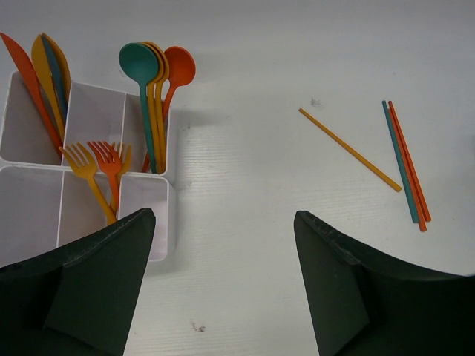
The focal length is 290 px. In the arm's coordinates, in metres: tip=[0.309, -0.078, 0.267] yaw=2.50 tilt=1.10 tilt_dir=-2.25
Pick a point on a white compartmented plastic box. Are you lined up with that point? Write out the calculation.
White compartmented plastic box: pixel (50, 209)
Where the gripper would land, going straight down: (217, 235)
Offset right in the picture ≈ -0.198 m
Offset up in the picture ≈ 0.026 m
Picture right, in the arm's axes = (cos(yaw), sin(yaw)) = (cos(2.50), sin(2.50)) = (-0.801, 0.598)
Picture up, in the arm's axes = (-sin(yaw), cos(yaw)) = (-0.598, -0.801)
Move = offset right × picture right + offset up × picture up = -0.198 × (-0.801, 0.598) + 0.026 × (-0.598, -0.801) = (0.143, -0.139) m
Goal = tip + move = (0.309, -0.078) + (0.143, -0.139) = (0.452, -0.217) m
Distance to move = √(0.143² + (-0.139)²) = 0.199 m
Lined up (within 0.02 m)? 0.199 ≥ 0.02, so no
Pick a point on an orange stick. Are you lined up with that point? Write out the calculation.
Orange stick: pixel (424, 208)
Where the gripper would land, going straight down: (217, 235)
Offset right in the picture ≈ 0.295 m
Offset up in the picture ≈ 0.038 m
Picture right, in the arm's axes = (cos(yaw), sin(yaw)) = (cos(2.50), sin(2.50)) = (-0.801, 0.598)
Picture up, in the arm's axes = (-sin(yaw), cos(yaw)) = (-0.598, -0.801)
Move = offset right × picture right + offset up × picture up = 0.295 × (-0.801, 0.598) + 0.038 × (-0.598, -0.801) = (-0.259, 0.146) m
Goal = tip + move = (0.309, -0.078) + (-0.259, 0.146) = (0.050, 0.068) m
Distance to move = √((-0.259)² + 0.146²) = 0.297 m
Lined up (within 0.02 m)? 0.297 ≥ 0.02, so no
